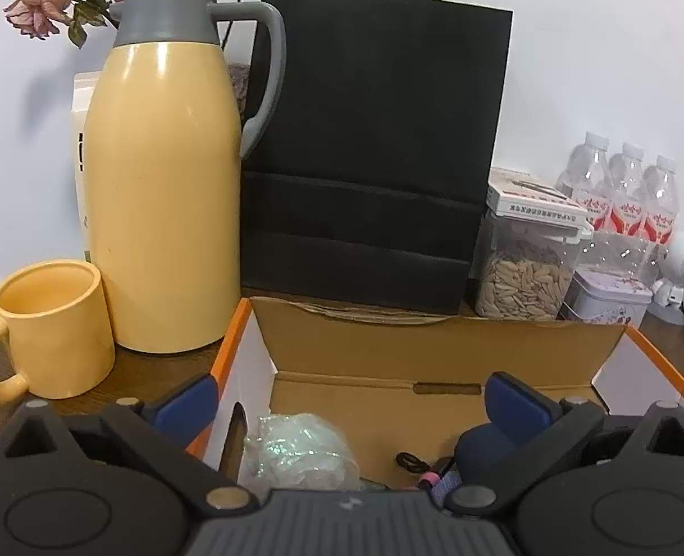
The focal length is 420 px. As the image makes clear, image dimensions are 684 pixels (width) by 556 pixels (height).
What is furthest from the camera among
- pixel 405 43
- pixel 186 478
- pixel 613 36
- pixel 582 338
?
pixel 613 36

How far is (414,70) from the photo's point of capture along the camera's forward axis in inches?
14.30

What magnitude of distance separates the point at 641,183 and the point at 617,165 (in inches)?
1.76

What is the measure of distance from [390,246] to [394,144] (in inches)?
4.13

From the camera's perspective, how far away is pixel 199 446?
168 millimetres

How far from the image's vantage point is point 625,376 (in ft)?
0.97

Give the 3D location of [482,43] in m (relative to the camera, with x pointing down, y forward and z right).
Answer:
(-0.222, 0.336, 0.131)

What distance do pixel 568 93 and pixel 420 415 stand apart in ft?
1.43

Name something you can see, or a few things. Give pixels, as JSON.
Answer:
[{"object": "crumpled clear plastic wrapper", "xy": [299, 448]}]

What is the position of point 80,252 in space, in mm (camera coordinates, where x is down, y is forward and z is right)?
(-41, 606, -441)

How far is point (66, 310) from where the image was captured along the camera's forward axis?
0.803 ft

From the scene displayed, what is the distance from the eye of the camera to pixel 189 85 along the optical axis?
26.8cm

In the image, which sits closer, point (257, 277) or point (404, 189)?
point (404, 189)

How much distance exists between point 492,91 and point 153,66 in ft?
0.98

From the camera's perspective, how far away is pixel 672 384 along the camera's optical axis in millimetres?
241

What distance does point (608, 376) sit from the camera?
1.039ft

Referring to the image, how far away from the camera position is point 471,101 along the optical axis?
0.36 meters

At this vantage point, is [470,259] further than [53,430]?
Yes
